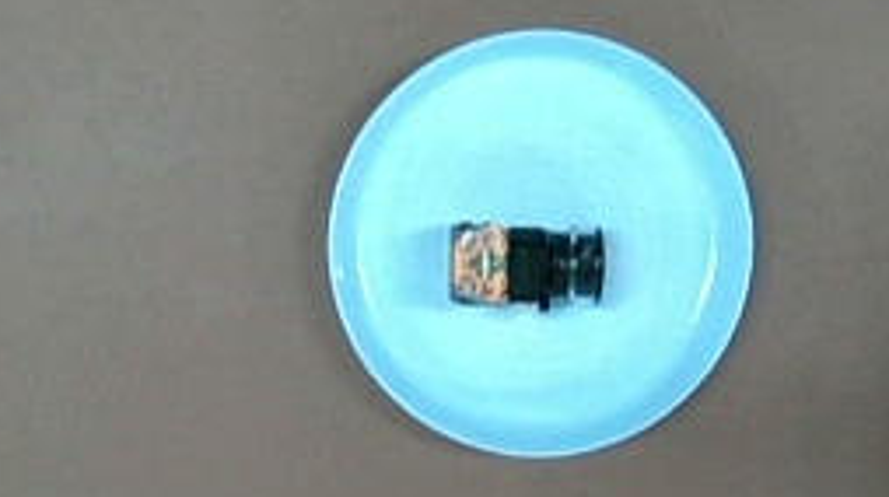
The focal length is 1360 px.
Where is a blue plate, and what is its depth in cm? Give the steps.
Location: (533, 127)
Edges: (540, 33), (540, 456)
Span in the image = 456 - 33 = 423 px
True span ~ 18.6 cm
Depth = focal length * true span / span in the image = 1360 * 18.6 / 423 = 59.8 cm
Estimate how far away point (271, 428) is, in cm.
61.9
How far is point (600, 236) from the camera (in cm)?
59.3
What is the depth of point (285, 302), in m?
0.613
